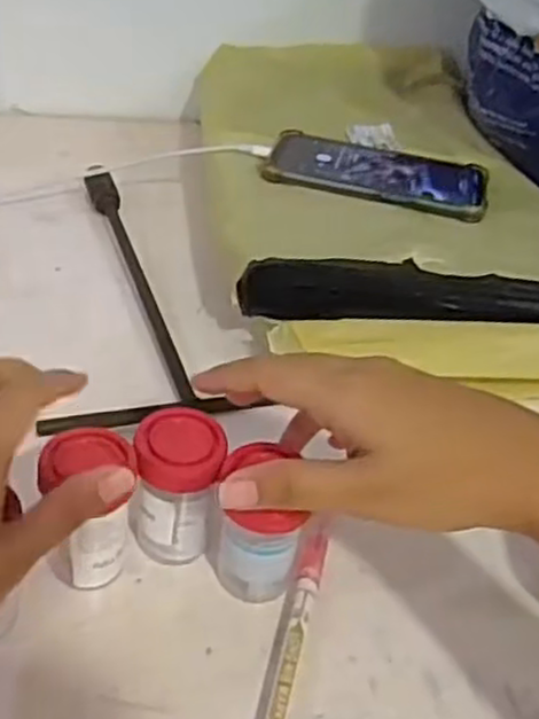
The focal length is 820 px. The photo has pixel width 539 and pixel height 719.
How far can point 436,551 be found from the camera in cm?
44.5

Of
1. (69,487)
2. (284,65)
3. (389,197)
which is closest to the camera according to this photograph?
(69,487)

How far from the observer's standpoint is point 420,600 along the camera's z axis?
41.7cm

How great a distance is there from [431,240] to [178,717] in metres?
0.351

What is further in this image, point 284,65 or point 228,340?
point 284,65

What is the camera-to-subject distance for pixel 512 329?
0.532 meters

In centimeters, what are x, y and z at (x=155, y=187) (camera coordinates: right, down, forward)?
(-10.2, -15.4, 72.1)

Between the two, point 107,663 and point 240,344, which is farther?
point 240,344

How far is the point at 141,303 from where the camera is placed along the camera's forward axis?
0.571 m

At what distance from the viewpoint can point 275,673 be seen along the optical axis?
367mm

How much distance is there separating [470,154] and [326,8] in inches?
8.71

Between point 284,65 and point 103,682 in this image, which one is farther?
point 284,65

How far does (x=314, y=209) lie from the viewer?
1.976 feet

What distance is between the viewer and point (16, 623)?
37.3cm

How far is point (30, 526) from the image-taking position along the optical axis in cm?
30.5

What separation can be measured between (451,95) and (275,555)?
0.540m

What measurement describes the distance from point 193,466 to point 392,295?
0.206 meters

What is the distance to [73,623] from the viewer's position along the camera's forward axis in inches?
14.92

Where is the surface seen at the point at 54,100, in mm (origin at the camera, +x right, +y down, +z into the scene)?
(-216, -261, 798)

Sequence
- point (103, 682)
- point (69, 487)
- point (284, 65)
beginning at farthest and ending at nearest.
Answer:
point (284, 65), point (103, 682), point (69, 487)

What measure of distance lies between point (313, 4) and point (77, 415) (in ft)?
1.642

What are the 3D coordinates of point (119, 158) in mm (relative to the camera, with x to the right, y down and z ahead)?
(-142, -190, 760)

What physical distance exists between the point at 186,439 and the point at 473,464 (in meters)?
0.140
